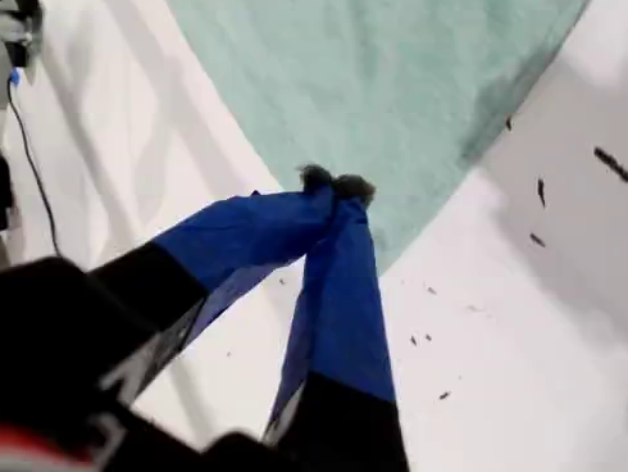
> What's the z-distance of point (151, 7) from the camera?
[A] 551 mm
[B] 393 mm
B
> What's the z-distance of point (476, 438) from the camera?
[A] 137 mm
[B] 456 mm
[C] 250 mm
C
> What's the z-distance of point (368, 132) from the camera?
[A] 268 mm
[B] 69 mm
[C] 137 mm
A
